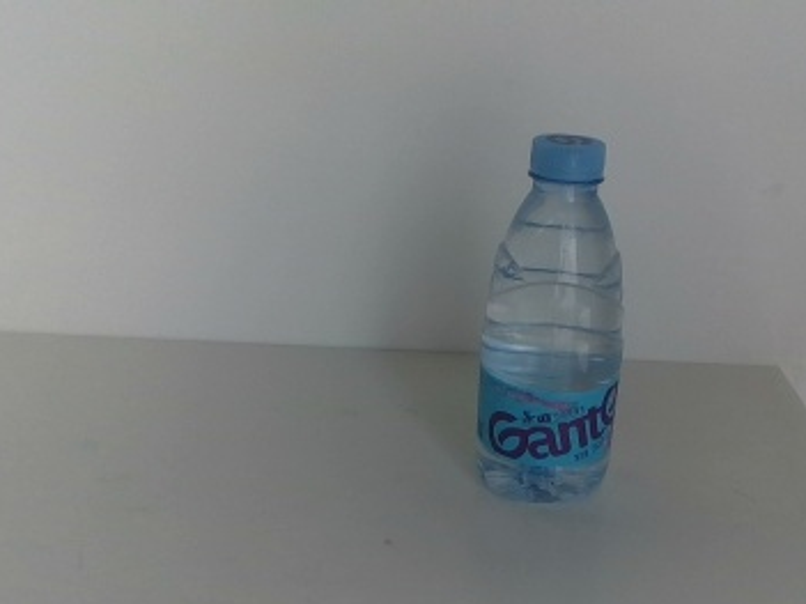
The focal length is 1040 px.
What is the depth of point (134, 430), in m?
0.540
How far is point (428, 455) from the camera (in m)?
0.546
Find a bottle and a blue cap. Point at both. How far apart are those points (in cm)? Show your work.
Bottle: pixel (554, 297), depth ≈ 47.0 cm
Blue cap: pixel (566, 152), depth ≈ 45.9 cm
Offset in the image plane ≈ 6.3 cm
Depth offset = 47.0 - 45.9 = 1.1 cm
Straight-line distance = √(offset in the image plane² + depth offset²) = √(6.3² + 1.1²) = 6.4 cm
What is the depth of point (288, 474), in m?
0.516
